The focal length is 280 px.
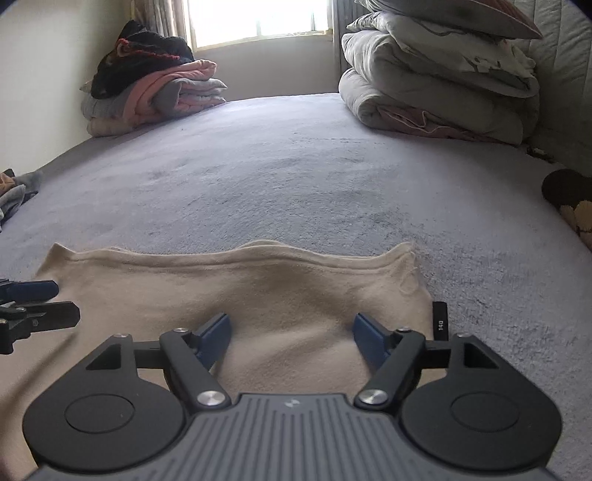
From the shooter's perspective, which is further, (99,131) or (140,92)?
(99,131)

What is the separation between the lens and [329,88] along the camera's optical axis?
203.7 centimetres

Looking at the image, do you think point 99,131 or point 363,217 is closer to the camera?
point 363,217

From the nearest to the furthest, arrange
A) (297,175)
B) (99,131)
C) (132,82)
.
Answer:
(297,175) < (132,82) < (99,131)

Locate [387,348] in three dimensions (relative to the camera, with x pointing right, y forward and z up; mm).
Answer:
(37, 99, -39)

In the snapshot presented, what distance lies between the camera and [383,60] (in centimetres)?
44.6

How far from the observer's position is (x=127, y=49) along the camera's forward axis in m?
0.881

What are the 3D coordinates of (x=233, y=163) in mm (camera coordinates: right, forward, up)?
(-97, 424, 141)

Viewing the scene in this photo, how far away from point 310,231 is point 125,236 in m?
0.208

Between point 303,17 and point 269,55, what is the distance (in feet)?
1.732

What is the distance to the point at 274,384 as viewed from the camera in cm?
11.7

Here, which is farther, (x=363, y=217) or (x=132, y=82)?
(x=132, y=82)

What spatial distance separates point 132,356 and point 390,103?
25.45 inches

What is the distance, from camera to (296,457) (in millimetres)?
38

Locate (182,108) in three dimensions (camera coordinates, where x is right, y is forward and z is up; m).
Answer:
(-0.495, 1.039, 0.630)

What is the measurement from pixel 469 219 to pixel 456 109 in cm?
41.4

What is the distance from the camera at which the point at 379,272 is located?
0.591 ft

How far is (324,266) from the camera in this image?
181mm

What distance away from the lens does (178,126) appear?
2.783 feet

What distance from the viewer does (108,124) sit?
3.303ft

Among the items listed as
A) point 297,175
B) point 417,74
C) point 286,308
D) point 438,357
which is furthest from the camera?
point 417,74

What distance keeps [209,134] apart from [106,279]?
1.882 ft

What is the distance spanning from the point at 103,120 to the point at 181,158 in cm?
101.2
